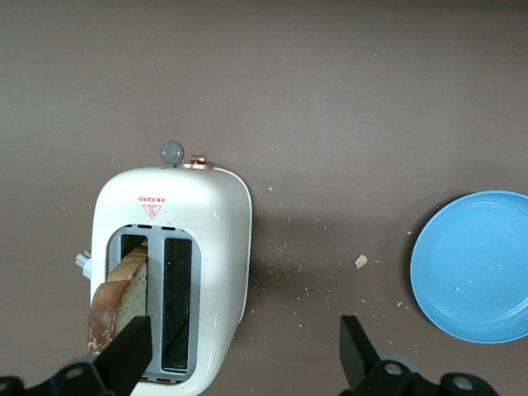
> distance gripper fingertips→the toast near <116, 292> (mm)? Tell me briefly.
Straight-line range from the fingertips to the toast near <116, 292>: 133mm.
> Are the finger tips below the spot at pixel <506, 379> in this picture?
No.
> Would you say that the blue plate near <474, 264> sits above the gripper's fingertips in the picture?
Yes.
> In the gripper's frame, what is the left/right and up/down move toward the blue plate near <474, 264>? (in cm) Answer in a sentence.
Aligning the claw with the blue plate near <474, 264> in gripper coordinates takes 28.6cm to the right and 4.3cm down.
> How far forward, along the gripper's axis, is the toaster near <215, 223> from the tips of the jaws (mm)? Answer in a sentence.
Projected onto the approach axis, the distance from the fingertips to the toaster near <215, 223> comes to 122mm.
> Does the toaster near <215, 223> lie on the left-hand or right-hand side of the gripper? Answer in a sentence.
To grasp the toaster near <215, 223>, the jaws have to slide left.
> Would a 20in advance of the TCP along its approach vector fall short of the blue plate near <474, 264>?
No.
